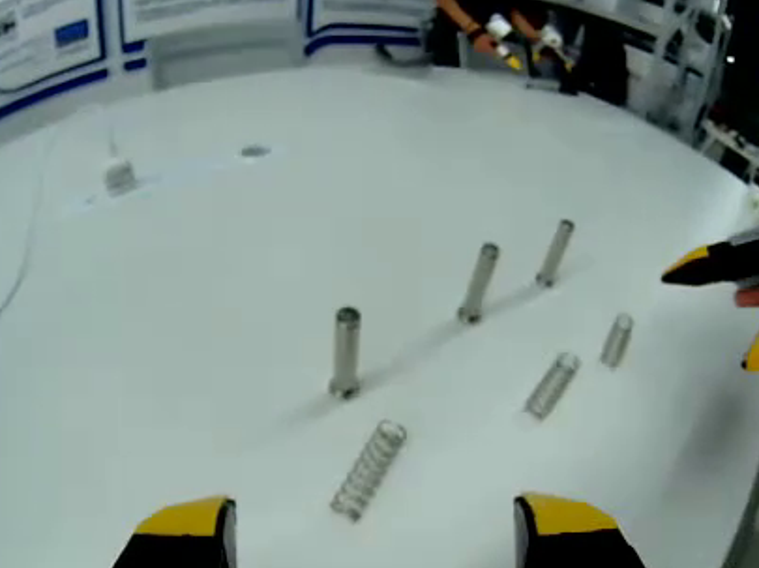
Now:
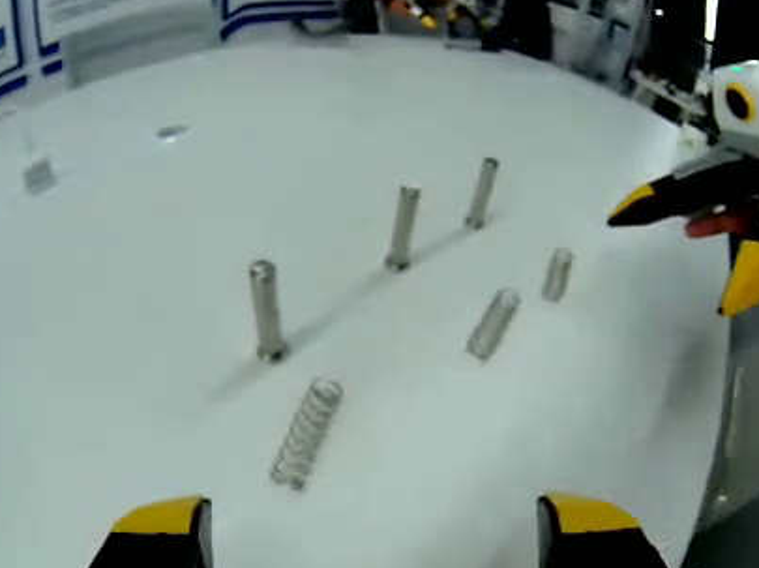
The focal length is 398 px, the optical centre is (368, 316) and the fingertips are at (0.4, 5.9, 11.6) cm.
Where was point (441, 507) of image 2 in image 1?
[482, 550]
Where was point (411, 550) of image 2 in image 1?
out of view
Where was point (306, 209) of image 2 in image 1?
[386, 251]
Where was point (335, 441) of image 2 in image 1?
[394, 480]
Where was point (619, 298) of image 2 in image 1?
[670, 368]
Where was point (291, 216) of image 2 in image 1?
[371, 257]
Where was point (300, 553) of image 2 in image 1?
out of view
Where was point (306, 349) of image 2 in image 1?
[377, 390]
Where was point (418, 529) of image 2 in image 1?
[458, 567]
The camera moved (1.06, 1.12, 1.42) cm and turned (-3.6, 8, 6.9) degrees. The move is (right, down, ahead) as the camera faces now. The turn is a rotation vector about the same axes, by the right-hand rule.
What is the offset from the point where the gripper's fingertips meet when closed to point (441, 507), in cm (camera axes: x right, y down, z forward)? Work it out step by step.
Same point in image 1: (482, 550)
Lens distortion: too large to triangulate
Depth: about 15.6 cm
Right of the camera: about 3.2 cm
Down from the camera: about 8.2 cm
Offset = (right, down, depth) - fingertips = (3.2, 8.2, 15.6) - (0.4, 5.9, 11.6) = (2.8, 2.3, 4.0) cm
If I closed now, would that point be between the fingertips? no
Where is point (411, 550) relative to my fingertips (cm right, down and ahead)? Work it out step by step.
Same point in image 1: out of view, so can't triangulate
Depth: about 14.2 cm
Right of the camera: about 1.8 cm
Down from the camera: about 9.6 cm
Offset = (right, down, depth) - fingertips = (1.8, 9.6, 14.2) - (0.4, 5.9, 11.6) = (1.4, 3.7, 2.6) cm
If I closed now, would that point be between the fingertips? no
